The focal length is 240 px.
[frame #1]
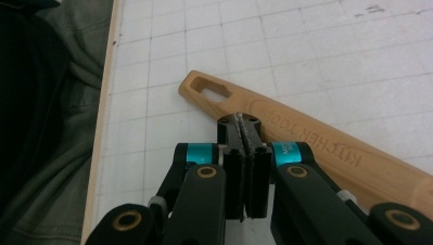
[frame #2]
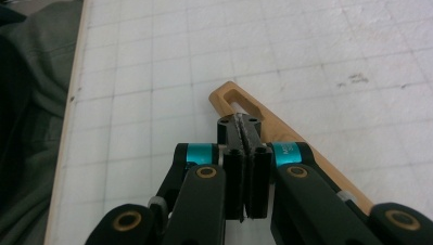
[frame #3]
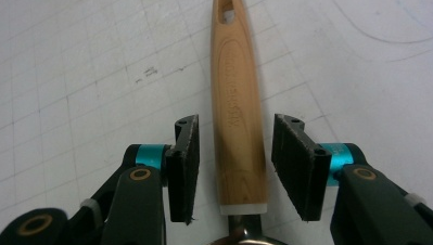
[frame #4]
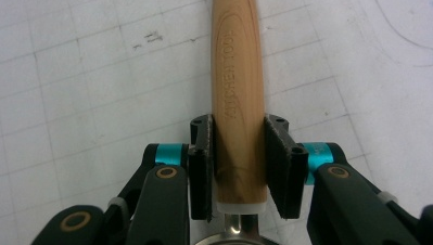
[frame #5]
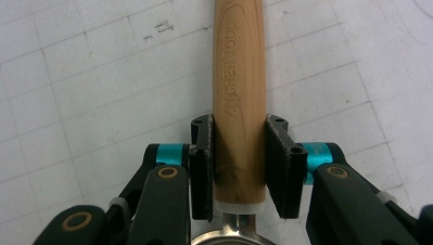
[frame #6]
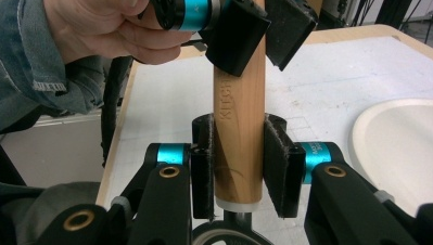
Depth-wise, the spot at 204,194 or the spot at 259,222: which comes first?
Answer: The spot at 204,194.
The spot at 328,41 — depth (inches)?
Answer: 19.2 inches.
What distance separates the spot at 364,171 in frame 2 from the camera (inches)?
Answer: 4.2 inches.
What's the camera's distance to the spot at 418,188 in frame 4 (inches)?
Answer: 4.1 inches.
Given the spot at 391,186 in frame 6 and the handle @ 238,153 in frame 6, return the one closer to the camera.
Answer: The handle @ 238,153 in frame 6.
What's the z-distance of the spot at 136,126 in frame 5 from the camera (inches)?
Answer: 4.4 inches.
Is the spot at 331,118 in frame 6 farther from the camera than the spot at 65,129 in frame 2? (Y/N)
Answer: Y.
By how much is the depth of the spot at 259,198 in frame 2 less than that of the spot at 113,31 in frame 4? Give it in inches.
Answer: 1.8 inches.
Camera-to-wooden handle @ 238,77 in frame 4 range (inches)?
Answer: 3.4 inches.
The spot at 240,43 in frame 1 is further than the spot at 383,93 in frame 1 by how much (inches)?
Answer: 1.0 inches.
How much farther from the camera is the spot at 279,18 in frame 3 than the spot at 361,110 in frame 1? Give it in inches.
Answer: 0.9 inches.
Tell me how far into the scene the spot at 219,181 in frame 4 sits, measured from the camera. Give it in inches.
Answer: 3.3 inches.
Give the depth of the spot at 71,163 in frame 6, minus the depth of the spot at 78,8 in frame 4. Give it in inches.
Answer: 38.3 inches.
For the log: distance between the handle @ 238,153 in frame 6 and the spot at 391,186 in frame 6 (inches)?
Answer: 8.0 inches.
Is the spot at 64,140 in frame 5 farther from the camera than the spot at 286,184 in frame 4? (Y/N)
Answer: Y.
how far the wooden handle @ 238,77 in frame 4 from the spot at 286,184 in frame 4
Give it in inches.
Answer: 1.6 inches.
